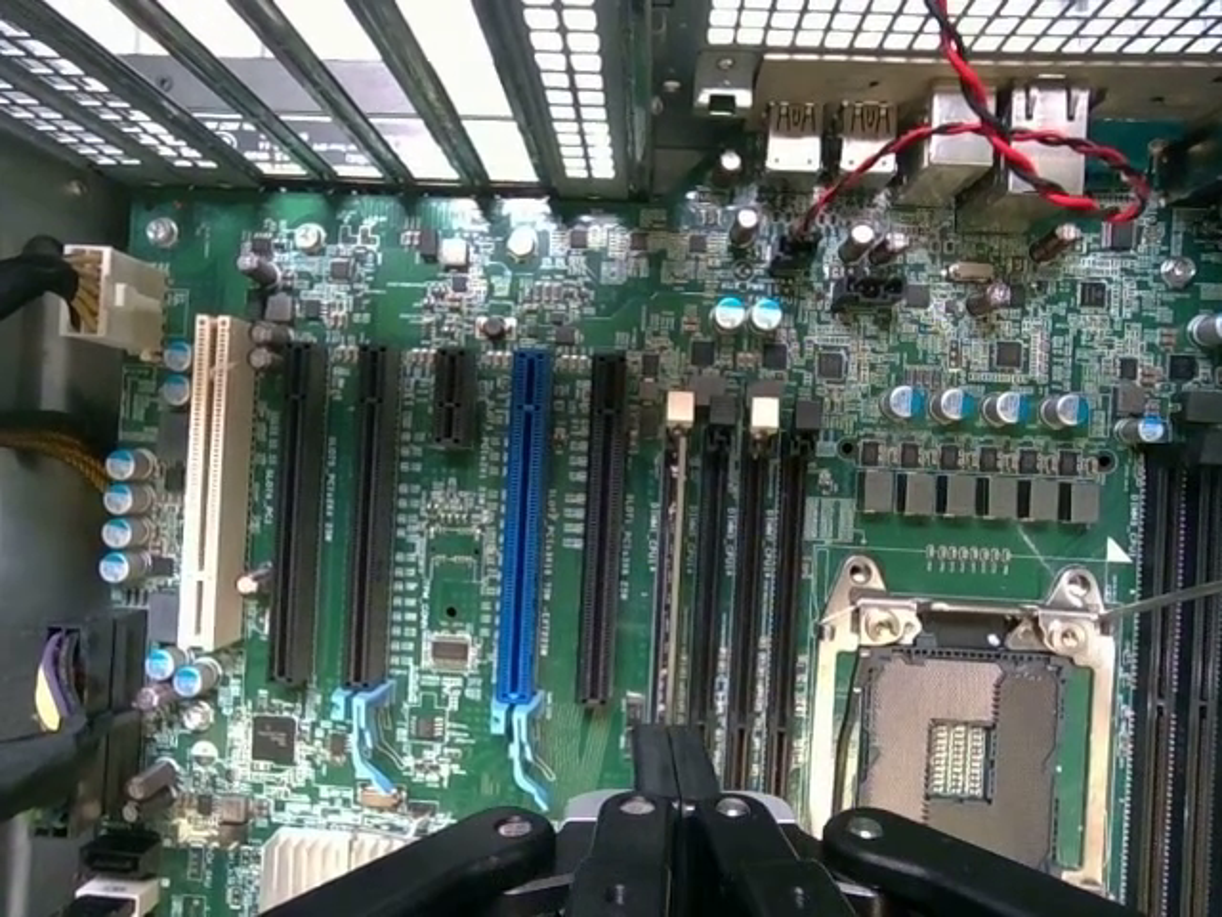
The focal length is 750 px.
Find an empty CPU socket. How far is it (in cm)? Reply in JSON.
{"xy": [965, 736], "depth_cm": 19.4}
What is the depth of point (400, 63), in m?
0.14
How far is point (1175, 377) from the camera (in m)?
0.19
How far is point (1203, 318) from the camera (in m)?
0.19
